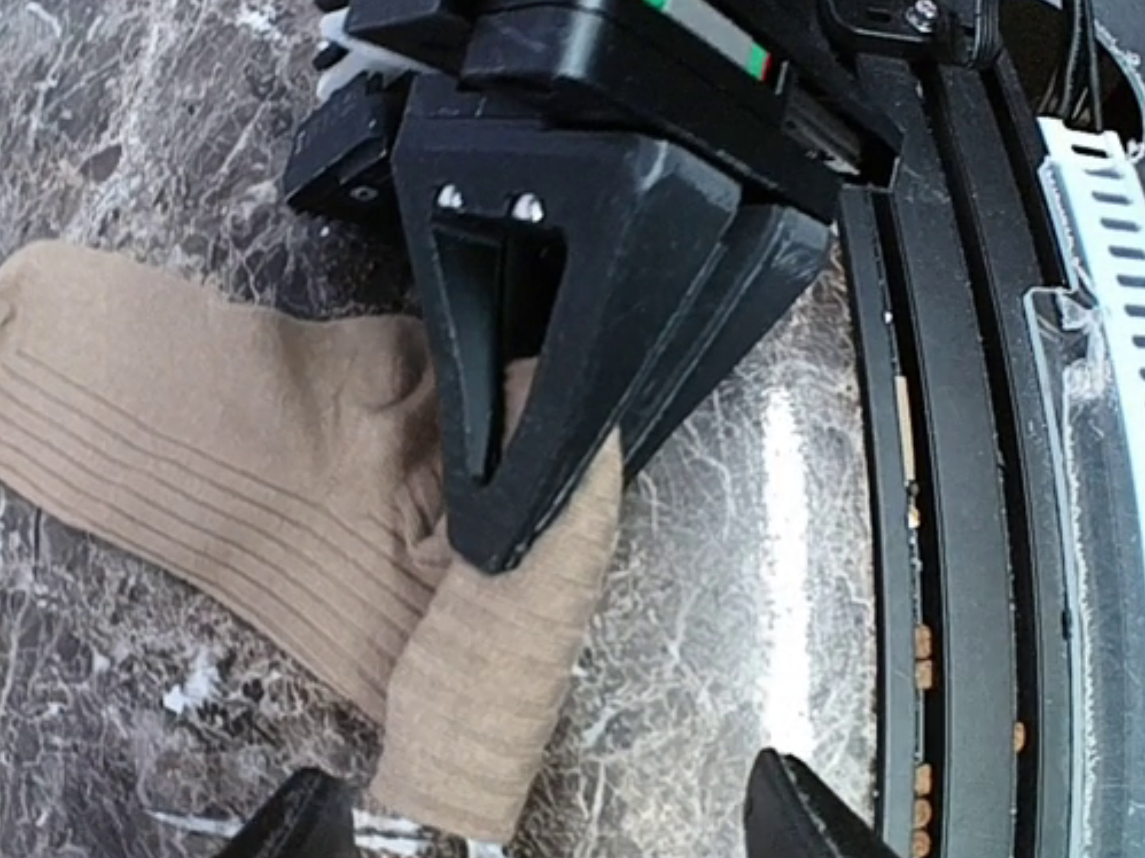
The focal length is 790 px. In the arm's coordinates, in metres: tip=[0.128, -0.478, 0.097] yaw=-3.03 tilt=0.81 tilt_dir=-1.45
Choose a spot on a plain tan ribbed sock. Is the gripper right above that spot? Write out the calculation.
Plain tan ribbed sock: at (246, 446)
Going straight down, the gripper lands at: (553, 756)
Error right in the picture ≈ -0.078 m
Error up in the picture ≈ 0.075 m
Picture right, in the arm's axes = (cos(yaw), sin(yaw)) = (cos(-3.03), sin(-3.03)) = (-0.994, -0.111)
Picture up, in the arm's axes = (-sin(yaw), cos(yaw)) = (0.111, -0.994)
Move = error right × picture right + error up × picture up = -0.078 × (-0.994, -0.111) + 0.075 × (0.111, -0.994) = (0.086, -0.066) m
Goal = tip + move = (0.128, -0.478) + (0.086, -0.066) = (0.214, -0.544) m
Length of the move = √(0.086² + (-0.066)²) = 0.108 m
Lined up (within 0.02 m)? 0.108 ≥ 0.02, so no
